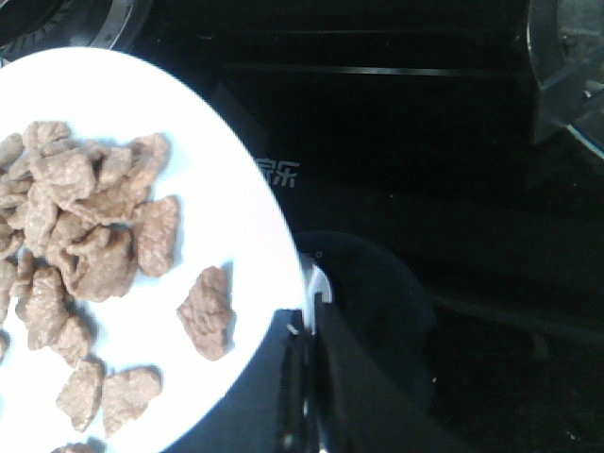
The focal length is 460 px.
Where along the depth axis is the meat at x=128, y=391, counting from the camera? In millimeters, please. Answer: 146 mm
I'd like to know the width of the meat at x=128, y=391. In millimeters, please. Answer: 15 mm
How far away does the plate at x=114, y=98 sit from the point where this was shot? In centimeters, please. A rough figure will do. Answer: 14 cm
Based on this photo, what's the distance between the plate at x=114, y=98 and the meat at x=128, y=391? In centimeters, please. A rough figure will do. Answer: 9 cm
